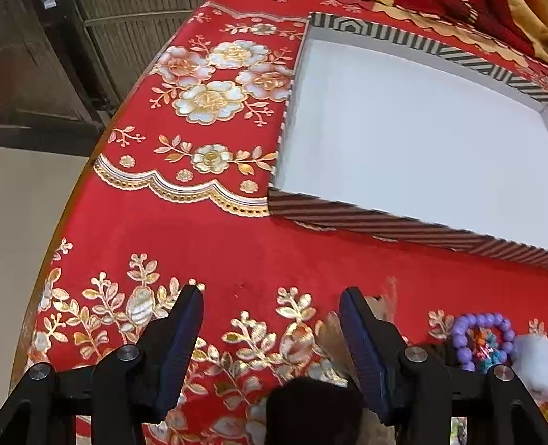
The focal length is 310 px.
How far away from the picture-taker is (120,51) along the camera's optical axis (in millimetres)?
883

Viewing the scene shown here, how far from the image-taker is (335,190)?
0.22 metres

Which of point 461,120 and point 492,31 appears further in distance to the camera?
point 492,31

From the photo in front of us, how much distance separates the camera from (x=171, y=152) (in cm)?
23.8

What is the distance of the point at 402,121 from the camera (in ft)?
0.84

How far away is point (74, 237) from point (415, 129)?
0.963 ft

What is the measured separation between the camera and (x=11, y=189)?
1.16m

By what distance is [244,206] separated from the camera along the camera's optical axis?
220mm

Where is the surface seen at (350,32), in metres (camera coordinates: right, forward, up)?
(0.083, 0.286, 0.204)

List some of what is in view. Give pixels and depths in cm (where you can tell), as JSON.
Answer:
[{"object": "tray", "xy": [426, 213]}, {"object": "red cloth", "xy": [252, 243], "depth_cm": 20.8}]

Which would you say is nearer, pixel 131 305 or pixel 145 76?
pixel 131 305

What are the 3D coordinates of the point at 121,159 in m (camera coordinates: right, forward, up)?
(-0.120, 0.224, 0.049)

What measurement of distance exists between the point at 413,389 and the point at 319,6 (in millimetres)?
442

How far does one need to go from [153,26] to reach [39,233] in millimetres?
974

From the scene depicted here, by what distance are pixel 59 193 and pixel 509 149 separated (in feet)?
4.96

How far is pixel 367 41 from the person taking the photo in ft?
0.95

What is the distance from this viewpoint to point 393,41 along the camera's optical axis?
281mm

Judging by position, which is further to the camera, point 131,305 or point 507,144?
point 507,144
